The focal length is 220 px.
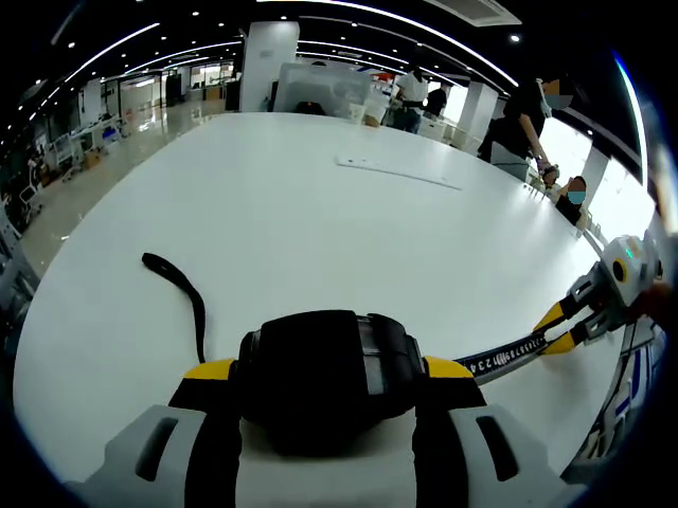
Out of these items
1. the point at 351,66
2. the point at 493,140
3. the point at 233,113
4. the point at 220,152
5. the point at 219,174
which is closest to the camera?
the point at 219,174

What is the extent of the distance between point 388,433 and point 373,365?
99mm

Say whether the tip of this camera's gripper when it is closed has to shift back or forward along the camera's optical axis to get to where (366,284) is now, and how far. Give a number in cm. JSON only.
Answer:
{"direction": "forward", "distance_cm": 9.1}

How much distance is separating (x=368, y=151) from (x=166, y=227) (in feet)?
1.53

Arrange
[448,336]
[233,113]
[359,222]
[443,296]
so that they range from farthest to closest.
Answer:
[233,113] → [359,222] → [443,296] → [448,336]

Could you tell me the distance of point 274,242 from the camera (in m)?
0.23

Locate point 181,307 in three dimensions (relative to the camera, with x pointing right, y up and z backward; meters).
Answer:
(-0.125, -0.041, -0.150)

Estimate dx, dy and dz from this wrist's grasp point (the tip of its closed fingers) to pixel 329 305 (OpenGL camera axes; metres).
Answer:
(-0.007, 0.018, -0.068)

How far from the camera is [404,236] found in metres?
0.27

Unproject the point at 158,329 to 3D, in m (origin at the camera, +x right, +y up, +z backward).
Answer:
(-0.140, -0.058, -0.130)

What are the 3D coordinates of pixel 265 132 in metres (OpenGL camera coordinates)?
(-0.190, 0.341, -0.526)

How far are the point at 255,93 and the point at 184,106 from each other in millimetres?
1699

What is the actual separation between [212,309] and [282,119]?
77.0 cm

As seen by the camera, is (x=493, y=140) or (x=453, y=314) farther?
(x=493, y=140)

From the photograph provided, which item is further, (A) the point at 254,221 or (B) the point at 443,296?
(A) the point at 254,221

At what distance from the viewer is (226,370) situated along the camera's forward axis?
0.274ft

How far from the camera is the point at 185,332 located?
0.14m

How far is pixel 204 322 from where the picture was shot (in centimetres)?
14.0

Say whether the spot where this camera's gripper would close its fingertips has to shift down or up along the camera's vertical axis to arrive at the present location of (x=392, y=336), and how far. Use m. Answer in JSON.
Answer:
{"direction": "up", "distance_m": 0.030}

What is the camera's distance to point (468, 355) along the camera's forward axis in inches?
6.44

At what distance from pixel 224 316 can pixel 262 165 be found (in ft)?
0.96

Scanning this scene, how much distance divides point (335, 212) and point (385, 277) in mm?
114

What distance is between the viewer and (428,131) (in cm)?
281.9

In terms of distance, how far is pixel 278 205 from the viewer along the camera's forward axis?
27.3 cm

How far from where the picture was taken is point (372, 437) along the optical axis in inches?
4.35

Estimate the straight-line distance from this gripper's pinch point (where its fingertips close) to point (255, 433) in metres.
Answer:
0.07

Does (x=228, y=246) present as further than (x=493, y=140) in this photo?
No
